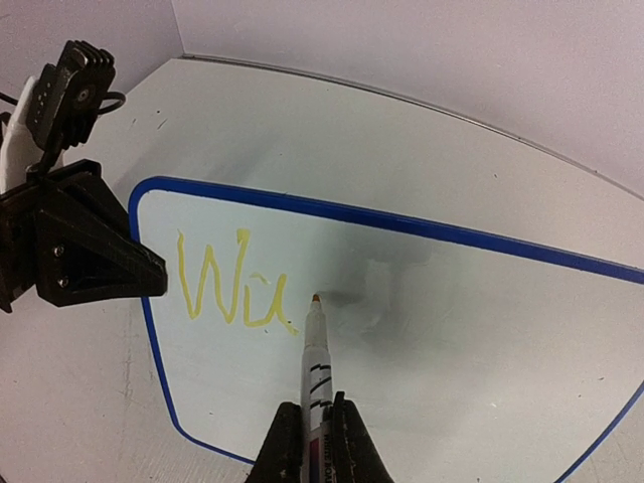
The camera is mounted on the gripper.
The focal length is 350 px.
- deeper object, the white marker @ (318,368) vs the point at (176,118): The point at (176,118)
- nearest pick (the point at (297,344), the point at (547,81)): The point at (297,344)
- depth to the point at (522,230): 36.3 cm
- the point at (167,304) observed depth: 17.7 cm
- measured depth of the point at (266,144): 44.8 cm
- the point at (572,226) camera distance: 36.4 cm
